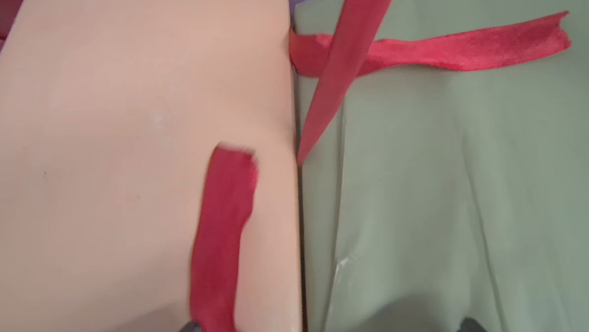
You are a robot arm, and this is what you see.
Prompt: If I want the fingers aimed exactly at the peach box at (117, 158), how do I shift them without going forward in metres? A rough figure will do. Leave out the unit. Positive means right and down.
Response: -0.07, -0.02

Prompt: If I want the fingers aimed exactly at the olive green box at (530, 208), how do I shift them without going forward in metres? A rough figure will do. Leave out the unit. Positive means right and down.
Response: 0.08, -0.02

Prompt: What is the projected distance from the fingertips to the peach box at (117, 158) along the approach direction in metres? A rough figure will do. Leave out the unit.
Response: 0.05

Prompt: Along the gripper's axis, how far is the olive green box at (530, 208) ahead of the jaws in metres? A rough figure will do. Leave out the unit.
Response: 0.03

